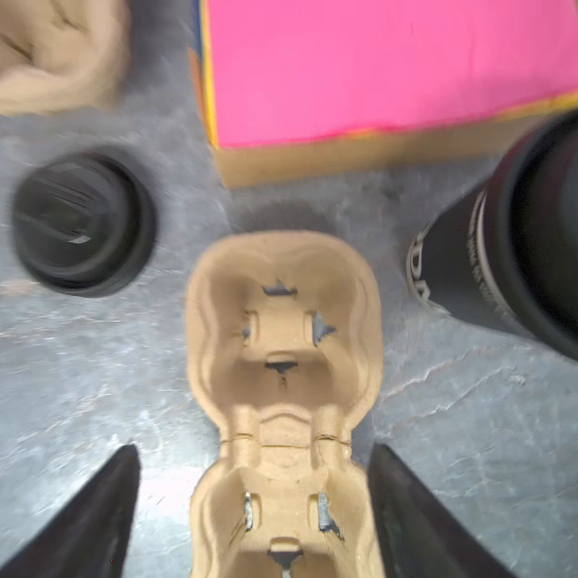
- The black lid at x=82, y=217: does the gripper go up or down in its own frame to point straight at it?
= up
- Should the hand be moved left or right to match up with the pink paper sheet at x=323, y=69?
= right
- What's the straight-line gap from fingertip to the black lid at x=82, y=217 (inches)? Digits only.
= 6.7
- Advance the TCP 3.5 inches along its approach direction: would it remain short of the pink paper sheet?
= Yes.
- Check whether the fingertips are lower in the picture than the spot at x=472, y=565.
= No.
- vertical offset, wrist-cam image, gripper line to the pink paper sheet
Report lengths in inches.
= up: 4.2
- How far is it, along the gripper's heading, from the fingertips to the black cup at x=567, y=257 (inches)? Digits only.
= 1.2
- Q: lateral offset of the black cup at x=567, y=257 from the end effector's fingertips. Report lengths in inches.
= right: 3.8
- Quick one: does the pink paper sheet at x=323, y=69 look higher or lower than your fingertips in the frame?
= Higher.
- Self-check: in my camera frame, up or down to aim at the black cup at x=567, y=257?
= up
